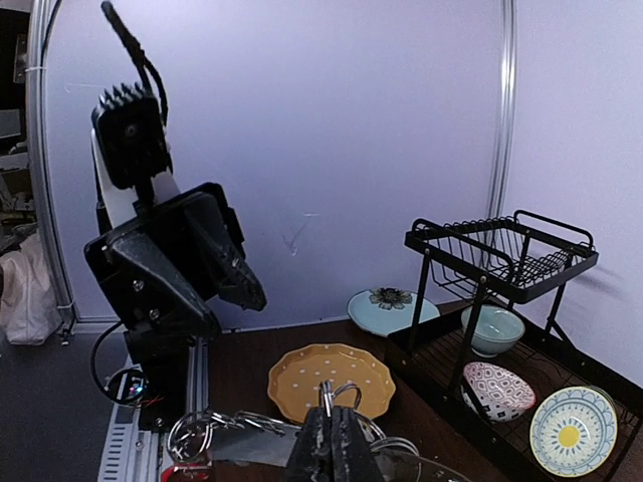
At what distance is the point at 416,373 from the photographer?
468mm

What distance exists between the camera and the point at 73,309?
57.8 cm

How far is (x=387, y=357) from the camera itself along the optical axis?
1.757 feet

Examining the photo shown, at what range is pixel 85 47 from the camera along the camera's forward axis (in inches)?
17.55

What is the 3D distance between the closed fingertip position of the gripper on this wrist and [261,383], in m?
0.469

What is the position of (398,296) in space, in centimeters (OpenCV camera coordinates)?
(16.7, 13.6, 77.0)

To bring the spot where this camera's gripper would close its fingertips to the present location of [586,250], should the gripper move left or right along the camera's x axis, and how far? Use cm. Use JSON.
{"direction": "right", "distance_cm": 41.3}

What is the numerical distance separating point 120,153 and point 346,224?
581 millimetres

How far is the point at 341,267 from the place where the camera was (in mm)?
746

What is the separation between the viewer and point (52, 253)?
0.528 meters

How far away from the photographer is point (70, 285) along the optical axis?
1.879 feet

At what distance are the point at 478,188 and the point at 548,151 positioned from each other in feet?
0.673

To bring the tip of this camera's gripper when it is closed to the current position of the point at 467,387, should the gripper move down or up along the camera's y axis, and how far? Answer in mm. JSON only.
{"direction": "down", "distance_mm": 137}

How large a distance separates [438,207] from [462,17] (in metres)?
0.462

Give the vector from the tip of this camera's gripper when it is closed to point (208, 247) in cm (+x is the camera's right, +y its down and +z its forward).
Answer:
(-6.9, -4.9, 9.5)

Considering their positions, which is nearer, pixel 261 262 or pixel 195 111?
pixel 195 111

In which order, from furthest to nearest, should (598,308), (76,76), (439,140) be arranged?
(439,140), (598,308), (76,76)

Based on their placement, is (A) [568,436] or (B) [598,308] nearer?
(A) [568,436]

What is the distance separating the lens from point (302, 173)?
2.149ft

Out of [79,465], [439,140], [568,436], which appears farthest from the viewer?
[439,140]

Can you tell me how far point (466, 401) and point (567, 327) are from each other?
382 millimetres

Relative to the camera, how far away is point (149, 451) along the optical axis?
0.350 meters

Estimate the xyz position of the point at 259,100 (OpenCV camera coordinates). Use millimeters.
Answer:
(-122, -252, 586)

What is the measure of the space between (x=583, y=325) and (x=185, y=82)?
0.907m

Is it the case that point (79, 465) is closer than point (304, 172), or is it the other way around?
point (79, 465)

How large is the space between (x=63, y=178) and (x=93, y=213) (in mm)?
94

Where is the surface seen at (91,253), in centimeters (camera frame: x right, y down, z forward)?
(-14.3, 1.0, 17.4)
